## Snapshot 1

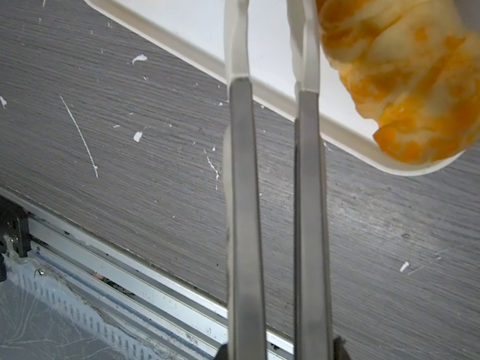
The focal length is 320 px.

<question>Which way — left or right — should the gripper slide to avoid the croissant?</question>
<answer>left</answer>
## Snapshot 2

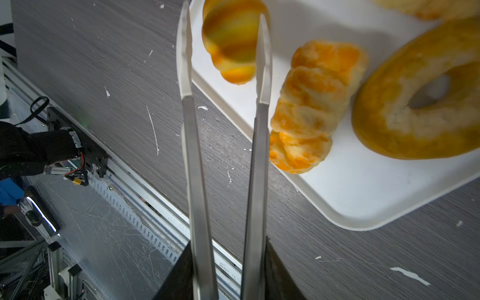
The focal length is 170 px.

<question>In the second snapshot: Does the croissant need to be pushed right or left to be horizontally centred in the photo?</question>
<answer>left</answer>
